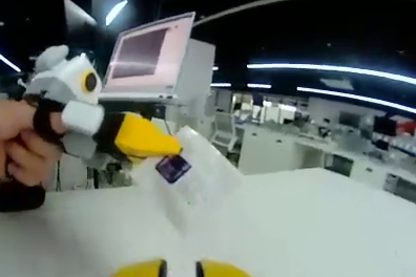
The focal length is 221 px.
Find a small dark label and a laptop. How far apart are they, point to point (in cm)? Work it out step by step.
Small dark label: at (174, 168), depth ≈ 16.4 cm
Laptop: at (151, 54), depth ≈ 57.1 cm
Offset in the image plane ≈ 33.1 cm
Depth offset = 57.1 - 16.4 = 40.7 cm
Straight-line distance = √(offset in the image plane² + depth offset²) = √(33.1² + 40.7²) = 52.5 cm
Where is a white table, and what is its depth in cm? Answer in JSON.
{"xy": [348, 253], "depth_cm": 24.6}
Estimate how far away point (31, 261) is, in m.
0.183
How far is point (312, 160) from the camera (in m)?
2.591
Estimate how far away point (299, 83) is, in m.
4.433
